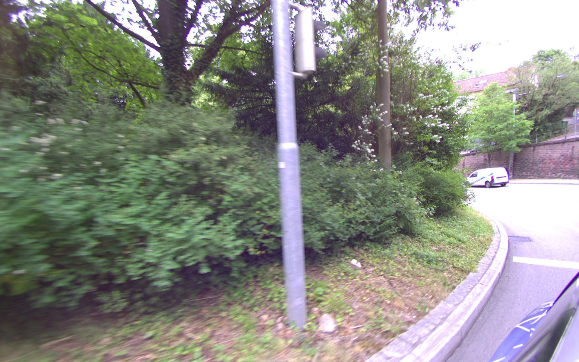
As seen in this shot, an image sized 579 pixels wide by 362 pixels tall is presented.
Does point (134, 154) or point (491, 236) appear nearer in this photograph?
point (134, 154)

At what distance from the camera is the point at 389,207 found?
5.16m

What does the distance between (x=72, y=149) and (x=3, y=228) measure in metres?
1.18

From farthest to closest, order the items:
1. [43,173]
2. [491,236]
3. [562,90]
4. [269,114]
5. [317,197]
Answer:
[562,90] > [269,114] > [491,236] > [317,197] > [43,173]

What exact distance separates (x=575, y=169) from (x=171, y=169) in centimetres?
3785

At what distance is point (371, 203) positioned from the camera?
4.85 m

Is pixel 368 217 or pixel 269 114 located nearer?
pixel 368 217

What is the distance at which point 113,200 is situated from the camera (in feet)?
8.88

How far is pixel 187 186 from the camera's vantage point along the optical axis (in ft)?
10.4

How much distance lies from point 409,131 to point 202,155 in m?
6.64

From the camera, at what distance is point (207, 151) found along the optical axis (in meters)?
3.11

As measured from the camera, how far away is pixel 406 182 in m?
6.76

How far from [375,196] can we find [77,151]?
469cm

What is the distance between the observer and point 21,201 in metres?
2.06

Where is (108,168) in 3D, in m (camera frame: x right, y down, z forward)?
(-2.01, -0.10, 3.40)

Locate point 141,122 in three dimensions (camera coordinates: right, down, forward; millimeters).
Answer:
(-1644, -608, 3406)

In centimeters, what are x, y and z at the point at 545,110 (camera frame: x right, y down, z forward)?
(3230, -796, 3720)

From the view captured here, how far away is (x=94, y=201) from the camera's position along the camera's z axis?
2887 millimetres

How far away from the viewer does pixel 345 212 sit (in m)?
4.62

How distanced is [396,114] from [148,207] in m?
7.30

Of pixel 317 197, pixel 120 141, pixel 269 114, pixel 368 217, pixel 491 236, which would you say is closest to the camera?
pixel 120 141

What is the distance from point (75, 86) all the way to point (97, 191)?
1.14 m

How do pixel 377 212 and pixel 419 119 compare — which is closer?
pixel 377 212
